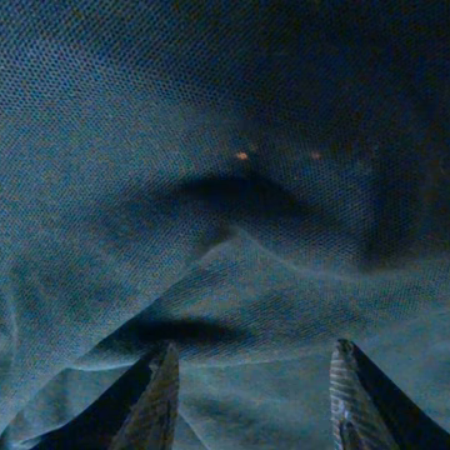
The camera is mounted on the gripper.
Distance from the claw tips to the fabric at (251,180) is estimated at 5.2 centimeters.
